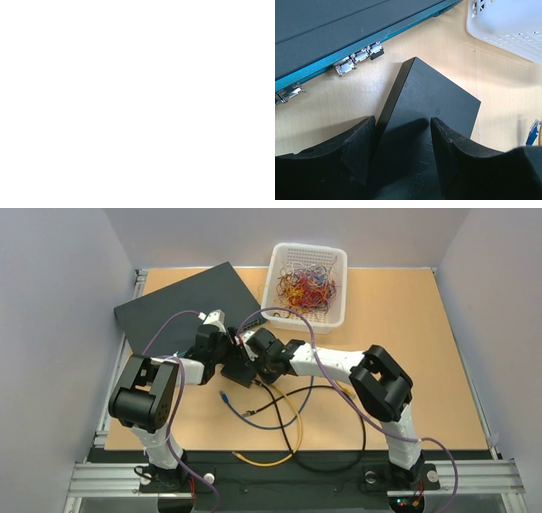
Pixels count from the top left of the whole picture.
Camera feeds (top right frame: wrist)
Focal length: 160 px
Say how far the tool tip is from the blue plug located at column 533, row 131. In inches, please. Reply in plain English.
The blue plug located at column 533, row 131 is 9 inches away.
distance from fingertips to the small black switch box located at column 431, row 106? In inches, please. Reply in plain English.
1 inch away.
